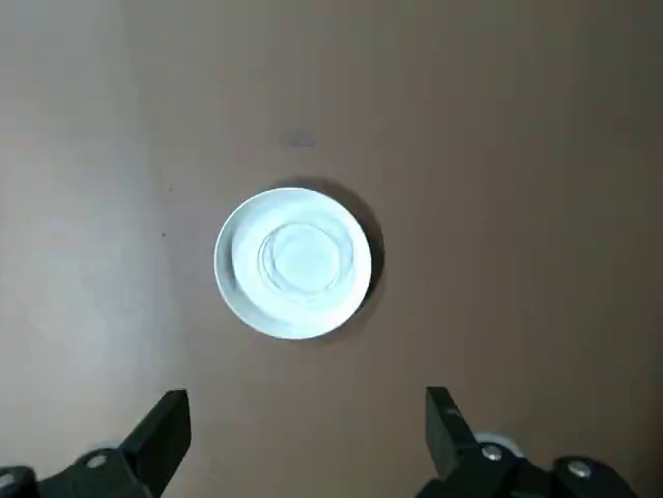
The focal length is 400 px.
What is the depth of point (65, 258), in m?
0.49
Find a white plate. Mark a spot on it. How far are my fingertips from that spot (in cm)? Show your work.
Where the fingertips would meet: pixel (310, 391), depth ~ 15.6 cm
White plate: pixel (291, 251), depth ~ 48.3 cm
Ahead = object depth - fingertip depth = 48.3 - 15.6 = 32.7 cm
Right of the fingertips ~ -4.1 cm
Down from the fingertips ~ -5.4 cm
Straight-line distance = sqrt(ahead**2 + right**2 + down**2) = sqrt(32.7**2 + (-4.1)**2 + (-5.4)**2) = 33.4 cm
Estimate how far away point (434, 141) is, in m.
0.45
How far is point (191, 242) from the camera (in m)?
0.49
